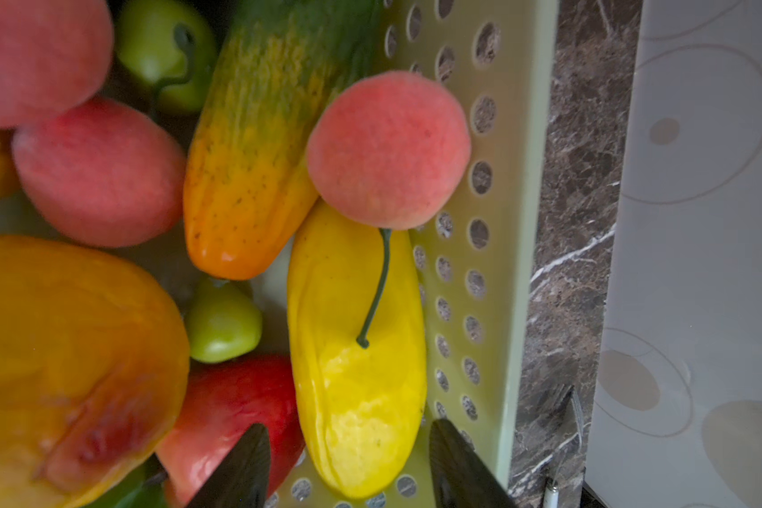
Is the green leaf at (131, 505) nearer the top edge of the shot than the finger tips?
No.

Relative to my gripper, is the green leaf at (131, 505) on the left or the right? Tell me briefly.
Relative to the gripper, the green leaf at (131, 505) is on the left.

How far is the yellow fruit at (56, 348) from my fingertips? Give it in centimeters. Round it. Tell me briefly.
The separation between the fingertips and the yellow fruit at (56, 348) measures 8 cm.

